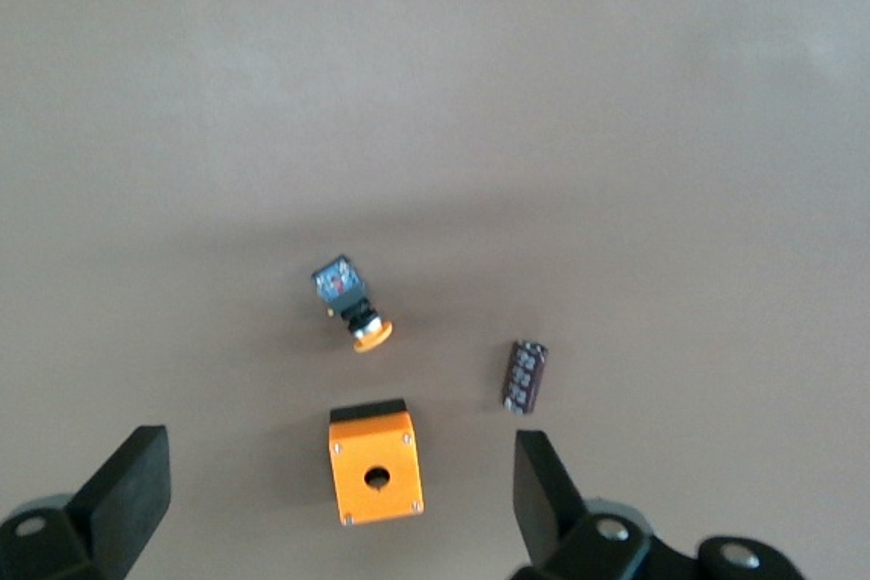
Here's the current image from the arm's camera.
With the camera looking straight north, which compass direction, west or east, leads from the small dark ribbed block @ (527, 376) toward the cube @ (378, 465)?
1. west
2. east
1.
If I poke the left side of the small dark ribbed block @ (527, 376), as seen in the image, does it move closer to the button @ (349, 302)?
1. no
2. yes
1.
Treating the image as a 2D array with row 0 at the bottom, is the cube @ (378, 465) in a lower-numbered row than the small dark ribbed block @ (527, 376)?
1. yes
2. no
1.
